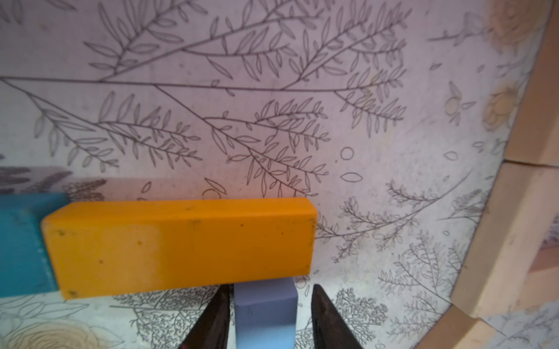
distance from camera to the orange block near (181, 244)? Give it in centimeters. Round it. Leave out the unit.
7
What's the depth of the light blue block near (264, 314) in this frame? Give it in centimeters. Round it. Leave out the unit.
8
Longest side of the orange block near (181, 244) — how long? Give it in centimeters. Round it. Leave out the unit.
9
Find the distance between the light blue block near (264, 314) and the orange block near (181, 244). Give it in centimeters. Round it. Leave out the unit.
4
